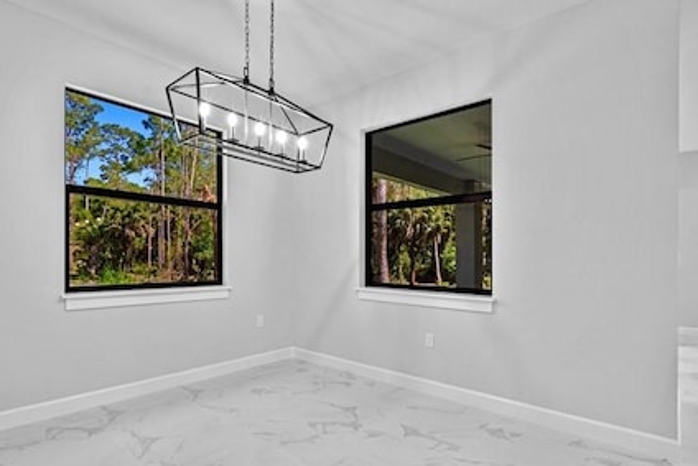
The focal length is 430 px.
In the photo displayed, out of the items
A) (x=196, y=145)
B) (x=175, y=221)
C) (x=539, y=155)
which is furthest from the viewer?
(x=175, y=221)

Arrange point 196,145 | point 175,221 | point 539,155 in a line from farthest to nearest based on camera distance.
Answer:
1. point 175,221
2. point 539,155
3. point 196,145

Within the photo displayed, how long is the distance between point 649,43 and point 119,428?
3.83 metres

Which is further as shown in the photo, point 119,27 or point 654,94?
point 119,27

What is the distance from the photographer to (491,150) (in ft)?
10.5

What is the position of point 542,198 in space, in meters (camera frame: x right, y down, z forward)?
(1.27, -0.22, 2.87)

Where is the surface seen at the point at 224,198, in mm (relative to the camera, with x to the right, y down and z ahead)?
(-1116, -297, 3853)

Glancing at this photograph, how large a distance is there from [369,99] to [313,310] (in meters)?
2.05

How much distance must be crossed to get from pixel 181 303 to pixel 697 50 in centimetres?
442

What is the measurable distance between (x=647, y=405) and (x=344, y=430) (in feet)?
5.66

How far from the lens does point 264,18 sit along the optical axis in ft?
9.61

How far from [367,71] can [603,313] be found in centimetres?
255

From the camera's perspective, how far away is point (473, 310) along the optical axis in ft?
10.3

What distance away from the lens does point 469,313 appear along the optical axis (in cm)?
316

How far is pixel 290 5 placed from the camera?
9.16ft

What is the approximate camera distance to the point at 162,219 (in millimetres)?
3497

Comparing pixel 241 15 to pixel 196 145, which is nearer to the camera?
pixel 196 145

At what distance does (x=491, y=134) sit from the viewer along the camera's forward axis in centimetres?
319

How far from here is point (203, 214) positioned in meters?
3.80

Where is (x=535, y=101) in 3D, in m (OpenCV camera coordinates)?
(1.23, -0.86, 2.92)

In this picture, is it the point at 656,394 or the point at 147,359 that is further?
the point at 147,359

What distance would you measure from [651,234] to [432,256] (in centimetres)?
155

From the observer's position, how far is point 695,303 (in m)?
5.89
